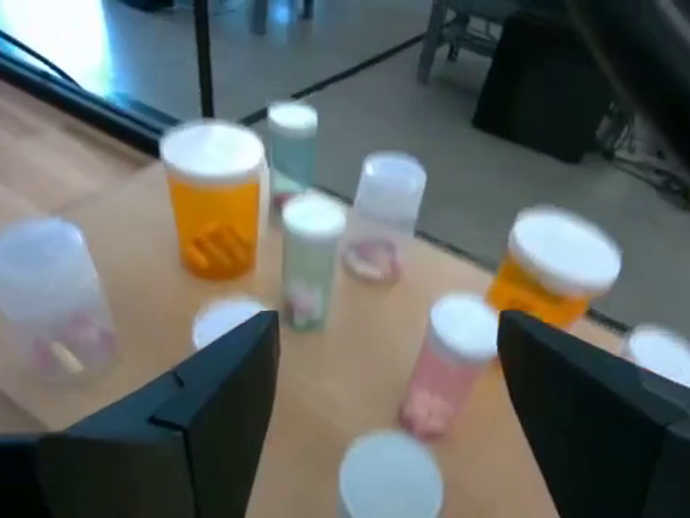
**Question:** In this shot from the gripper camera, is the medicine bottles at pixel [316, 259] misaligned by more than 2 cm from the direction the gripper points? Answer yes or no.
**Answer:** Yes.

**Question:** Does shifting the orange bottle at pixel [217, 216] leftward increase its distance from the gripper? Answer yes or no.
**Answer:** Yes.

**Question:** If the camera-carrying gripper advances 20 cm, do the fingertips travel past the point even with the orange bottle at pixel [217, 216]? Answer yes or no.
**Answer:** Yes.

